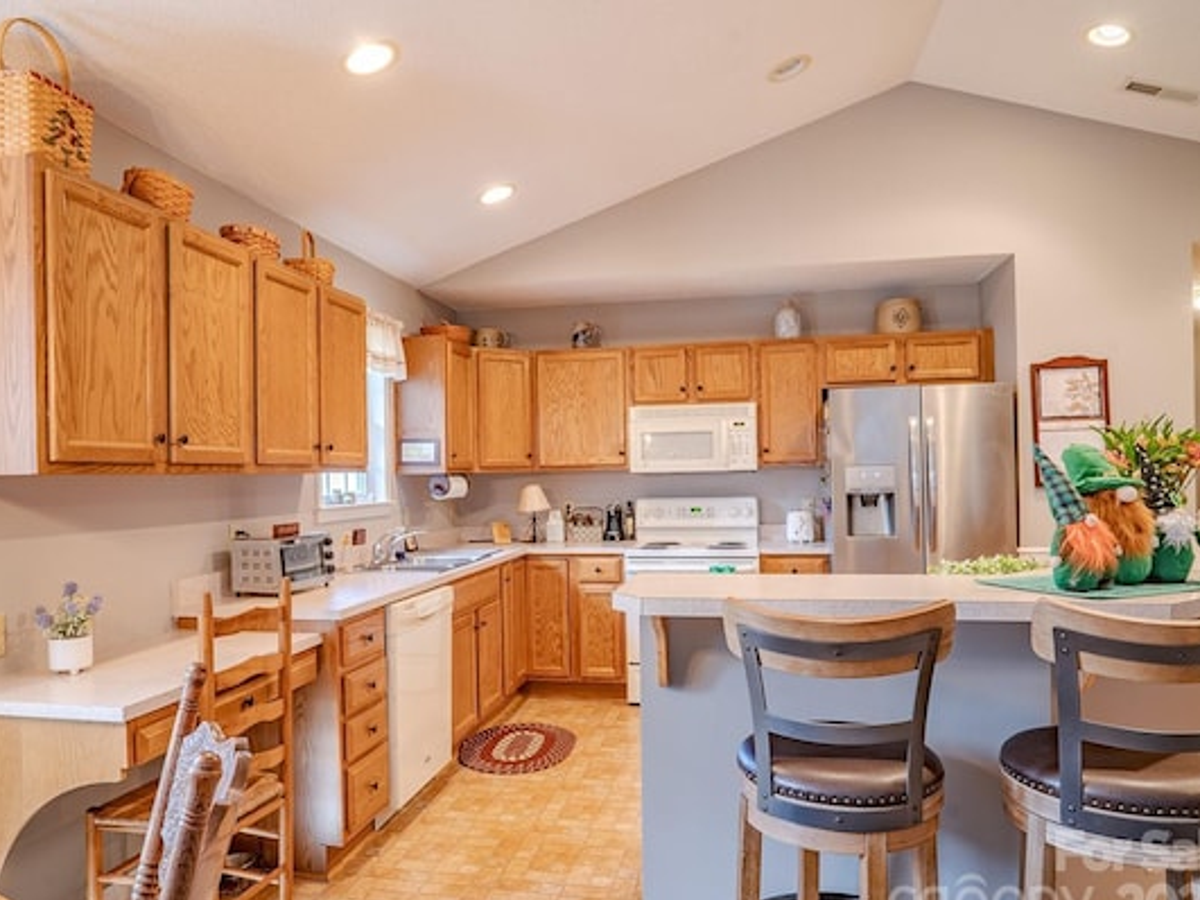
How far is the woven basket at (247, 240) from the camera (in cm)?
290.2
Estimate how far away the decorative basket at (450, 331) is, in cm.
495.7
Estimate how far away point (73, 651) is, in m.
2.283
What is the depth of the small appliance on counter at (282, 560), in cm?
314.5
